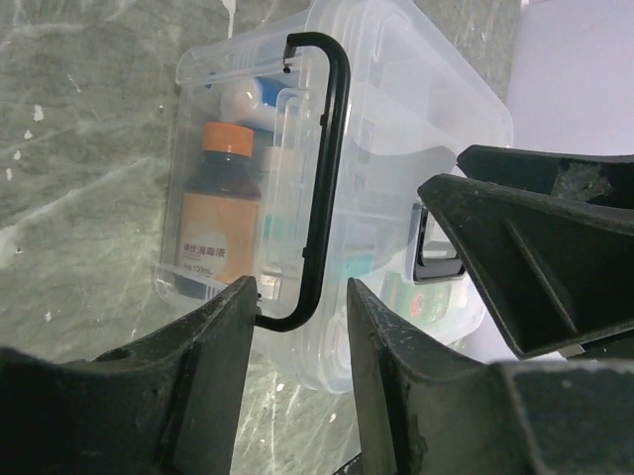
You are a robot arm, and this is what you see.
Suppose scene points in front of the lens get negative z values. Which object's z is the maximum of the two, the thin black handle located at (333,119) or the brown bottle located at (221,197)?
The thin black handle
If the photo is cropped starting at the lower edge, would the thin black handle be removed before the brown bottle located at (221,197)?
No
Reading the image line by line, starting at the top like a page of text, which of the thin black handle or the brown bottle located at (221,197) comes earlier?
The thin black handle
To stretch a string straight from the camera to one object, which needs the longer string, the thin black handle or the brown bottle located at (221,197)?
The brown bottle
For someone standing behind the camera and facing the same way, is the thin black handle to their right or left of the brown bottle located at (221,197)?
Right
If a plate must go to the right of both the thin black handle and the brown bottle located at (221,197) in the image, which one must it go beside, the thin black handle or the brown bottle located at (221,197)?
The thin black handle
